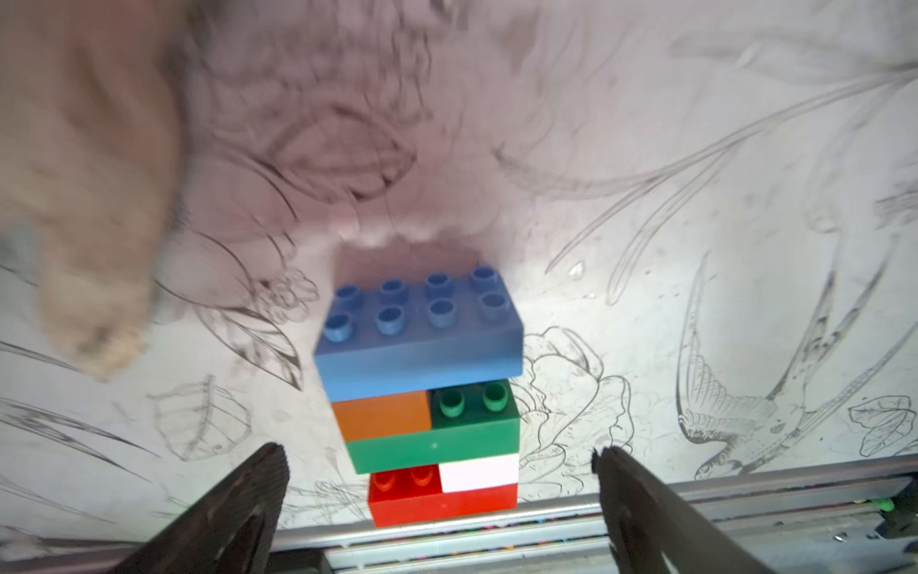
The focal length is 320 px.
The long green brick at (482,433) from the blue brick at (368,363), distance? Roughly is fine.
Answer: 5 cm
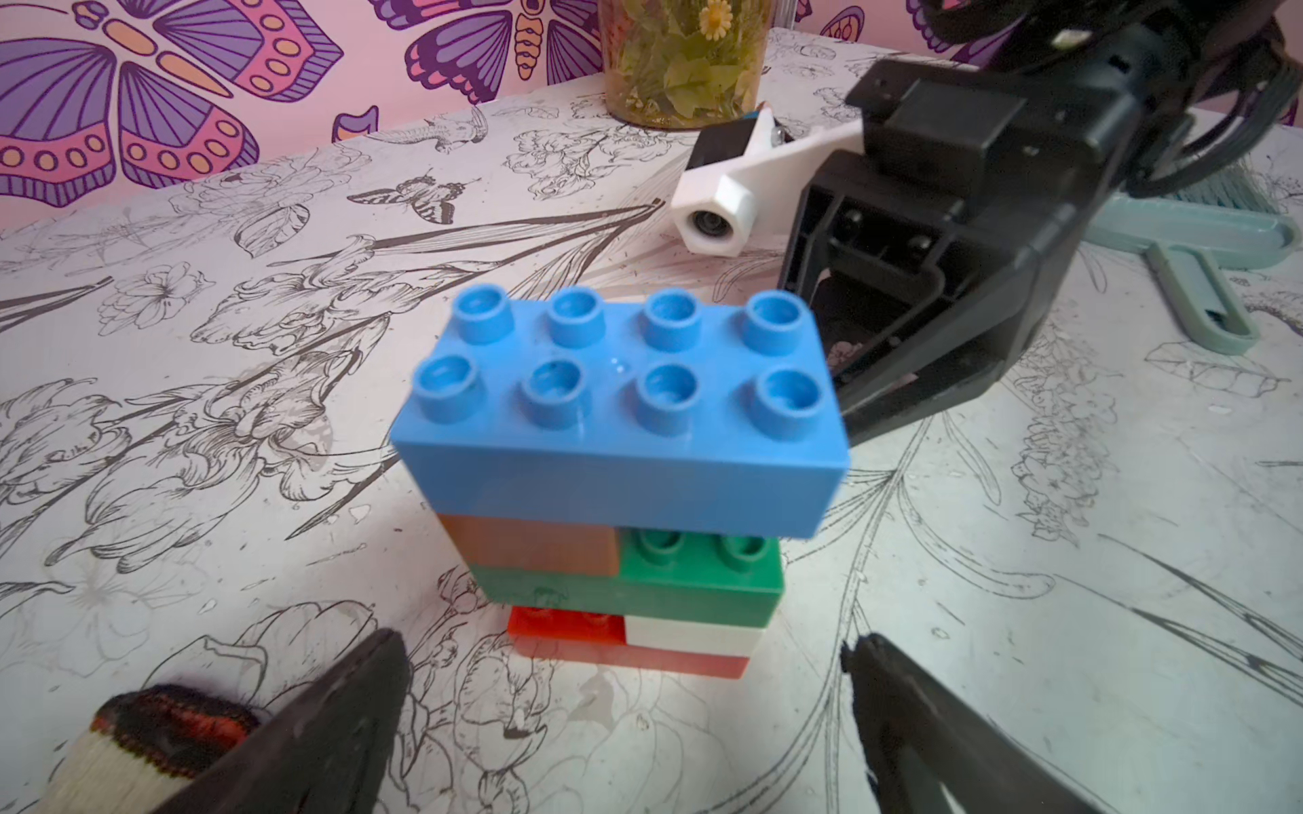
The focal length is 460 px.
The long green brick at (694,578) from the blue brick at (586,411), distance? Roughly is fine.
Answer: 4 cm
